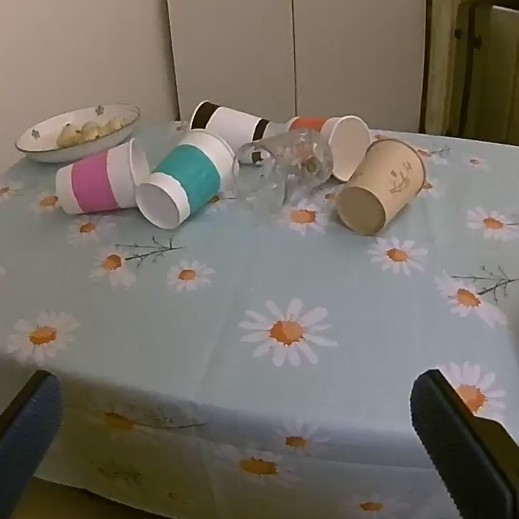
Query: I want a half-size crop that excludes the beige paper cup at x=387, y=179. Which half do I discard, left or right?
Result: right
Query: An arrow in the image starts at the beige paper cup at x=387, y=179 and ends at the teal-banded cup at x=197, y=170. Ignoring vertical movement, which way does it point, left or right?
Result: left
